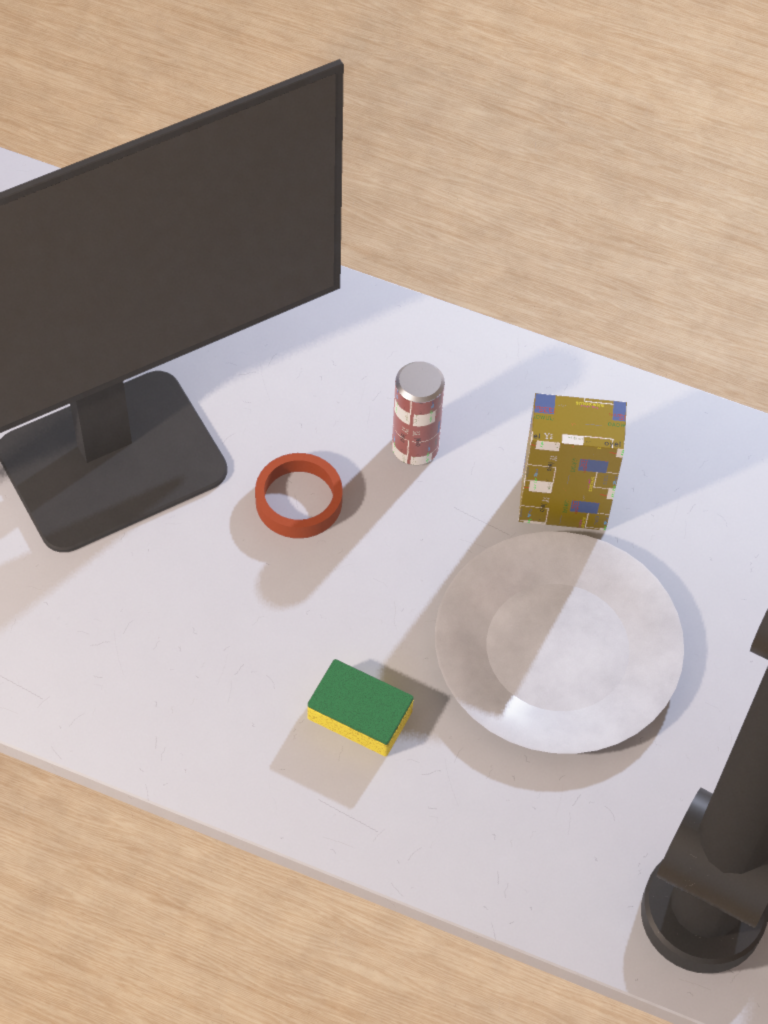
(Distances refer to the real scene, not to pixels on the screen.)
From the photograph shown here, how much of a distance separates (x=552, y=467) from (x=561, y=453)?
2.9 centimetres

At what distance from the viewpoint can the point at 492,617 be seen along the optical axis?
7.393 ft

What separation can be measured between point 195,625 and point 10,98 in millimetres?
1816

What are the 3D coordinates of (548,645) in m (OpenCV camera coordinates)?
(0.174, 0.142, 2.238)

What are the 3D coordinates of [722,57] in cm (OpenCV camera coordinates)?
(62.1, -83.3, 387.0)

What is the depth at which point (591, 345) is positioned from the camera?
3.529 meters

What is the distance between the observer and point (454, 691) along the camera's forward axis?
7.181ft

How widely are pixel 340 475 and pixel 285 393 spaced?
0.413ft

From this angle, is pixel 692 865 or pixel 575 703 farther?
pixel 575 703

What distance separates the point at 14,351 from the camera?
2087 mm

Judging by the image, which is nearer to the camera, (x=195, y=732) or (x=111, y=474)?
(x=195, y=732)

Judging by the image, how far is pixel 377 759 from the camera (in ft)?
7.118

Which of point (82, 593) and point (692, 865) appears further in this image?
point (82, 593)

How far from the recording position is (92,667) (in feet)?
7.267

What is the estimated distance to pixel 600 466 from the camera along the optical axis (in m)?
2.207

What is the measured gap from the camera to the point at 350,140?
3744 mm

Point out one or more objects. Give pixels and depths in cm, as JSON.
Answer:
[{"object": "can", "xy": [417, 412], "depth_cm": 225.8}, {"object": "monitor", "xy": [155, 295], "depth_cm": 213.2}]

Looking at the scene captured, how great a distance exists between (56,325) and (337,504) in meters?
0.387
